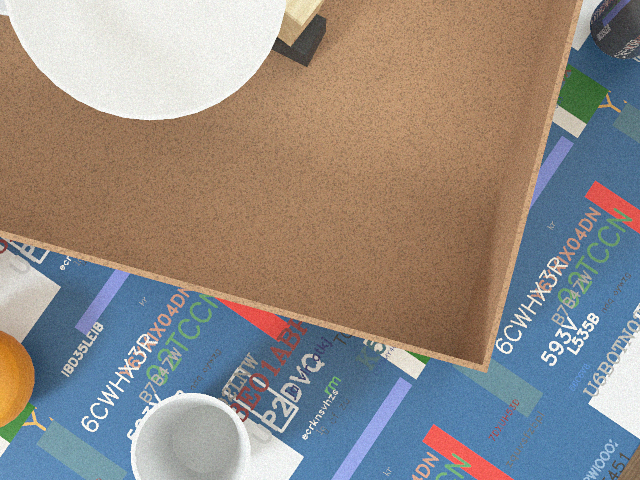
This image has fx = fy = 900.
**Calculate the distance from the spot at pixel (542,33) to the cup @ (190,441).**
16.6 inches

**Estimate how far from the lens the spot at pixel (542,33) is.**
28.1 inches

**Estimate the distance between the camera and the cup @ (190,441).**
27.2 inches

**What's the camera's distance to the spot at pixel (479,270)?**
27.5 inches

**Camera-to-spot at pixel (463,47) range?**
28.5 inches

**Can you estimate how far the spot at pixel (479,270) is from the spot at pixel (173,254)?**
9.4 inches

